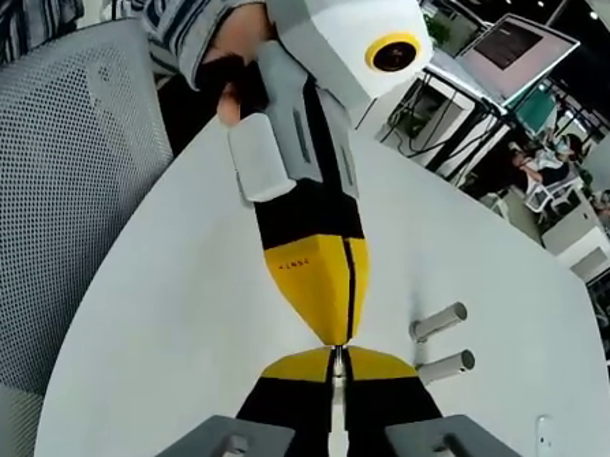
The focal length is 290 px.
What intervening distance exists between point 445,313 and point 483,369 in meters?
0.138

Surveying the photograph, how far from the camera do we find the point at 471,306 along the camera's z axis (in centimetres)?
33.5

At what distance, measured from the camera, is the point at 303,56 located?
0.112 m

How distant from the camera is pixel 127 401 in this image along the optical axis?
147 mm

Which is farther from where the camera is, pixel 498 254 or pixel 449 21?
pixel 449 21

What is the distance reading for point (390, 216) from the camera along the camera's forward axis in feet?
1.226

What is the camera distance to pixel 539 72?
0.346m

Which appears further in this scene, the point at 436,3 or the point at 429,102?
the point at 436,3

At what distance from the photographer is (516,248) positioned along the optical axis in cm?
49.2

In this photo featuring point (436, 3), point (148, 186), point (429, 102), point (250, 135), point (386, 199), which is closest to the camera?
point (250, 135)

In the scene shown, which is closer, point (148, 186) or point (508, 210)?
point (148, 186)

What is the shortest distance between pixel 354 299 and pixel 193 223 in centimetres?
19.0

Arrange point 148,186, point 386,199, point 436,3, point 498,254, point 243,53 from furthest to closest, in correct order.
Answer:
point 436,3 → point 498,254 → point 386,199 → point 148,186 → point 243,53

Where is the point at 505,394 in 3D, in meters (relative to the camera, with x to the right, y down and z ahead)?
(0.259, 0.224, 0.264)

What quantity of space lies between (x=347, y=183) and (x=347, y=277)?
5.4 centimetres

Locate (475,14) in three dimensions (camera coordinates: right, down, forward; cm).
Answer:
(265.7, -341.3, 302.1)

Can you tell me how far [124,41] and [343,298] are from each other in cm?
27.1

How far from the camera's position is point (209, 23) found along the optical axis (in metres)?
0.130

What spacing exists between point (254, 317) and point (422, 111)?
2625 millimetres

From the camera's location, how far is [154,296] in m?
0.202

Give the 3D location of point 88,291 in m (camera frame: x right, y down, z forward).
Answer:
(-0.173, 0.051, 0.177)

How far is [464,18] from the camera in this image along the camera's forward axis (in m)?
3.112

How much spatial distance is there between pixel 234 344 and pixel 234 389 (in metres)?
0.036
